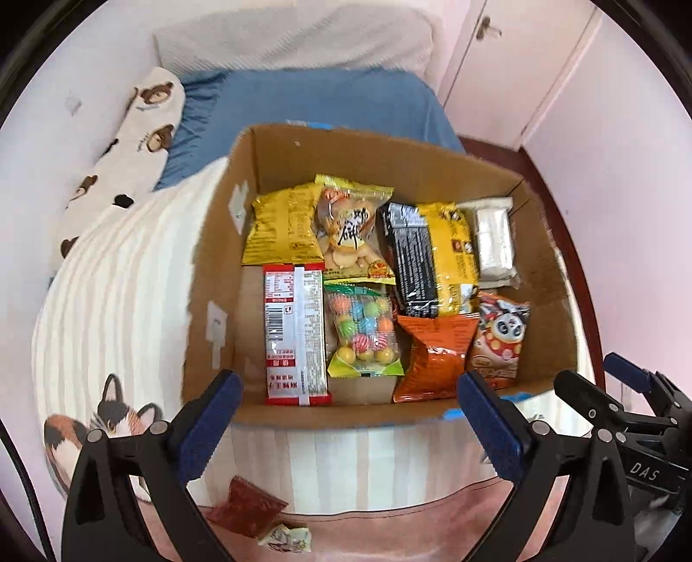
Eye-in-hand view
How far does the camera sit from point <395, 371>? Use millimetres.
237 mm.

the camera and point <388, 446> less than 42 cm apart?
Yes.

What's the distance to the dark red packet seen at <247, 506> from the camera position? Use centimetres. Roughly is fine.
19 cm.

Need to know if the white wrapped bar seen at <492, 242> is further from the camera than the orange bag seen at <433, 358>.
Yes.

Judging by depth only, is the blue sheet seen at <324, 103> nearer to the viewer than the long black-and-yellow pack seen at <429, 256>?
No.

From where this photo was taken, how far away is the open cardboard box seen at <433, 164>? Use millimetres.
246 mm.

